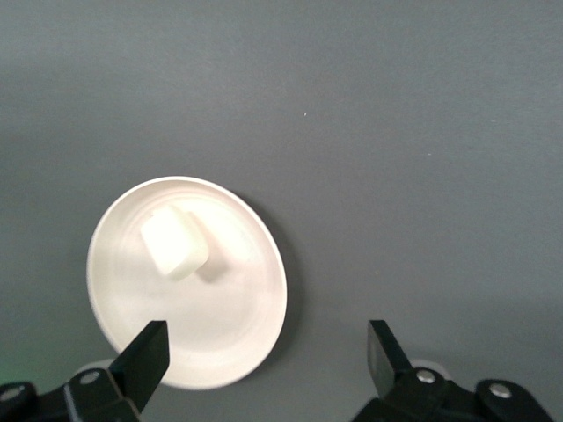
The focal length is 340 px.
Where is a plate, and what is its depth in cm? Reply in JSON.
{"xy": [223, 312], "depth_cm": 32.3}
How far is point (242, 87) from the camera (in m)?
0.305
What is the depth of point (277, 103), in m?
0.301
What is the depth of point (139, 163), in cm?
33.3
